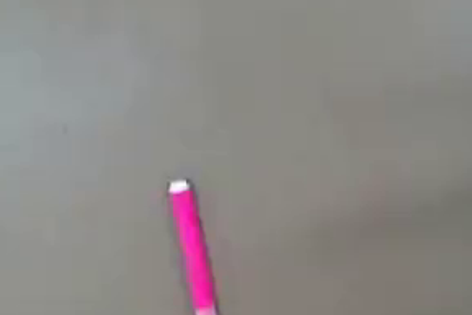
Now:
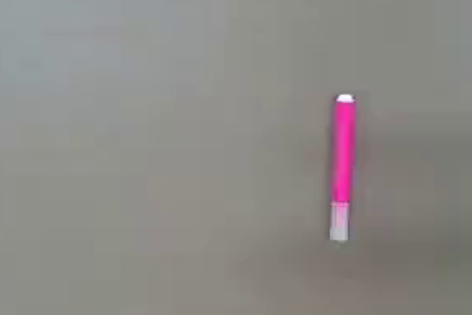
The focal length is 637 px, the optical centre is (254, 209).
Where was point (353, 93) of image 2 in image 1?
[186, 176]
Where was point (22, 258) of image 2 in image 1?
out of view
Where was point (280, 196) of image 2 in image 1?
[131, 311]
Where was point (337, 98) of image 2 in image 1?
[169, 190]
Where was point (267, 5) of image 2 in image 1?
[58, 96]
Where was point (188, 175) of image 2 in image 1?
[20, 308]
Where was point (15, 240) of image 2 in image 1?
out of view
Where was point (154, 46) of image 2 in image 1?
out of view
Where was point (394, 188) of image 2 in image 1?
[263, 274]
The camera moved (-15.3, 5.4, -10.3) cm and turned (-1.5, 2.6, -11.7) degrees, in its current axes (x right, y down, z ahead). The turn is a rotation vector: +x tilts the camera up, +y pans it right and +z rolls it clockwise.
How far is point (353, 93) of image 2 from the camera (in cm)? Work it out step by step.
Match in image 1: (186, 176)
Lens distortion: small
With the camera's turn undone = (186, 176) rotated by (1.5, -2.6, 11.7) degrees = (167, 143)
Shift in x = 167 − 353 = -186 px
Pixels from centre = 167 − 254 = -87 px
Depth = (focal length × move right − pixels from centre × move ahead) ÷ shift = (637 × (-15.3) − (-87) × (-10.3)) ÷ (-186) = (-9746.1 − 896.1) ÷ (-186) = -10642.2 ÷ (-186) = 57.2 cm
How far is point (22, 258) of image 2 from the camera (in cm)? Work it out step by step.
Match in image 1: out of view, so can't triangulate
Depth by eye ≈ 59.9 cm
